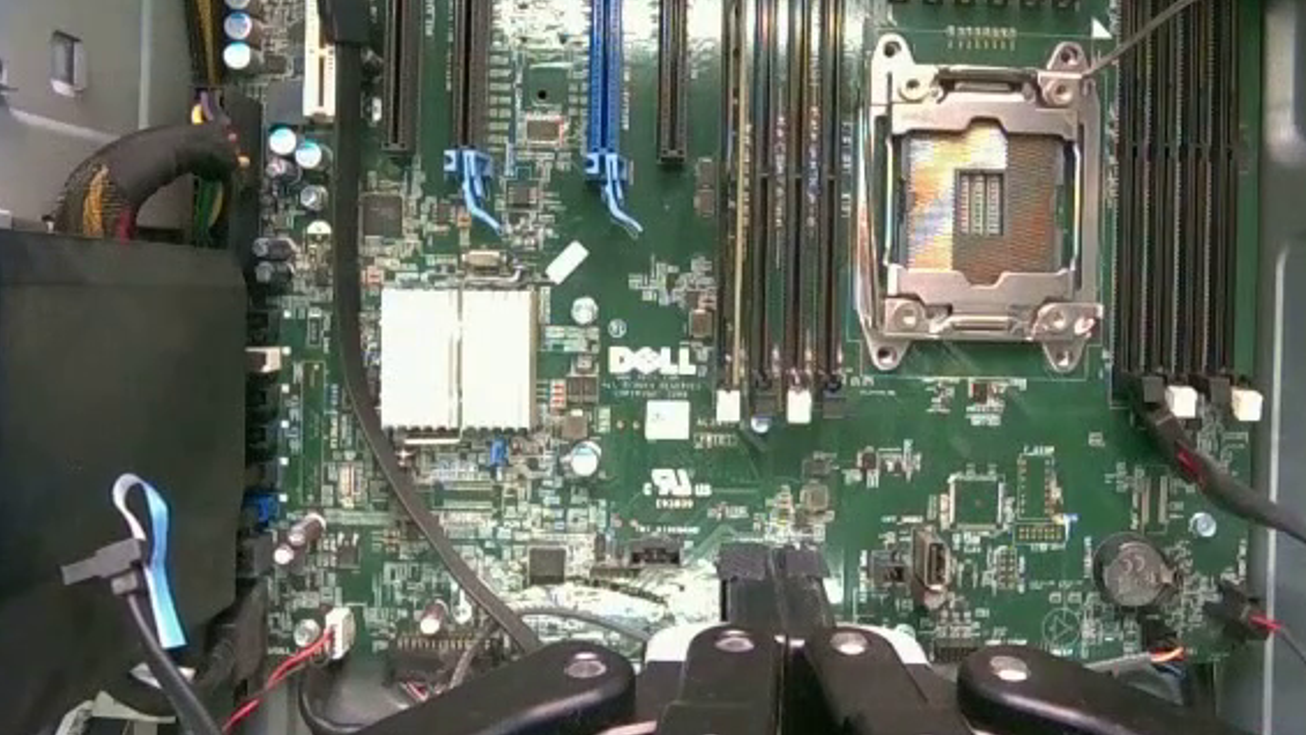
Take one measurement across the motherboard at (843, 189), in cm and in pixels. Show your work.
Real span ≈ 30.8 cm
Edge pixels: (266, 189), (1253, 189)
Apparent span = 1253 - 266 = 987 px
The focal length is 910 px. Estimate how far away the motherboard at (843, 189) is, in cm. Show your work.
Depth = focal length · real span / apparent span = 910 · 30.8 / 987 = 28.4 cm
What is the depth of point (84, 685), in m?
0.19
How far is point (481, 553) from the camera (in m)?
0.28
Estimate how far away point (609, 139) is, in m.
0.27
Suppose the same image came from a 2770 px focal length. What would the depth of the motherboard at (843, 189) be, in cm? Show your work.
Depth = focal length · real span / apparent span = 2770 · 30.8 / 987 = 86.4 cm
